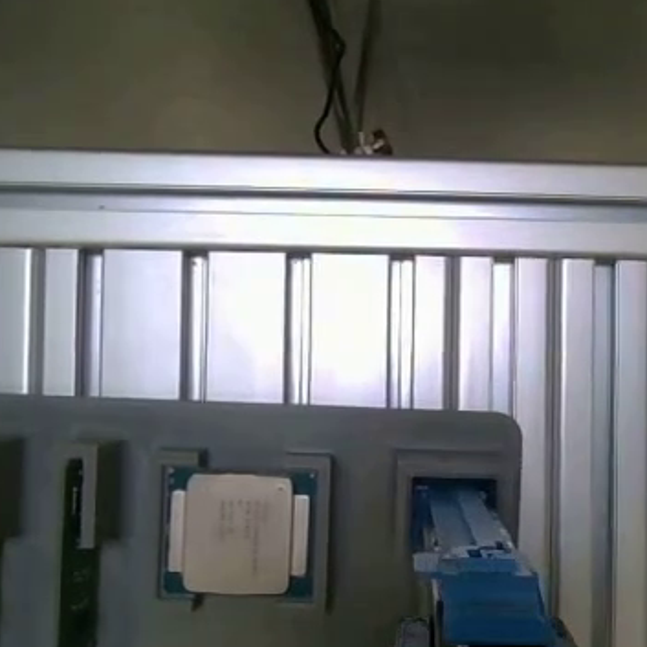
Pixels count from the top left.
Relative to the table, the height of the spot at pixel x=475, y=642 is 16.8cm.
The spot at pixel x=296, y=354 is 0.0cm above the table.
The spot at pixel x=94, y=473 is 2.7cm above the table.
